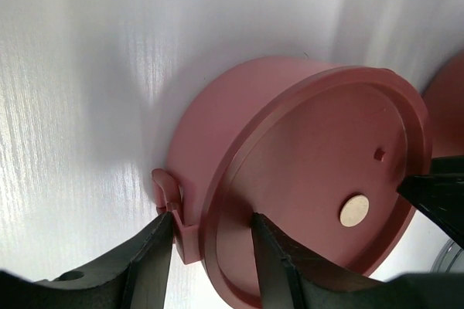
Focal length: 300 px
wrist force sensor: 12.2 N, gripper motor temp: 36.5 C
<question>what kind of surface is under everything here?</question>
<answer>A plain, smooth, whitish surface.</answer>
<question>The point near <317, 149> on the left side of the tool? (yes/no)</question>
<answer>no</answer>
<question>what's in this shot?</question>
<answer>Black gripper fingers are around a round, dull red pot-like object with a pale dot on its face, and part of another reddish item shows at the right edge.</answer>
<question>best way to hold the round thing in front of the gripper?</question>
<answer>Pinch it firmly by the rim.</answer>
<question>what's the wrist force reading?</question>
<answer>The wrist force sensor reads 12.2 N.</answer>
